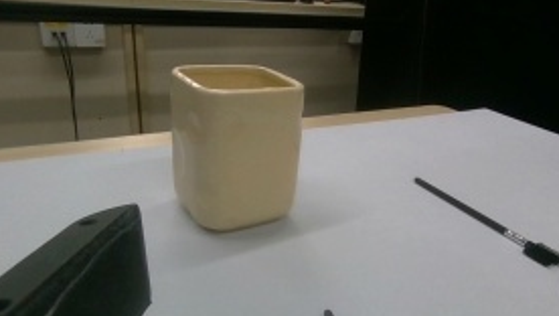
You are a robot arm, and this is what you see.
So how far is the point at x=167, y=272 from the cream square cup at x=235, y=146, in m? No need to be exact. Number only.

0.1

Camera-to-cream square cup at x=235, y=146 range, in m? No need to be exact. Number only.

0.3

farther from camera: the point at x=167, y=272 or the point at x=86, y=122?

point at x=86, y=122

Guess how far the point at x=150, y=67 is from the lens. I need it in m. No need to be exact. Number only.

1.5

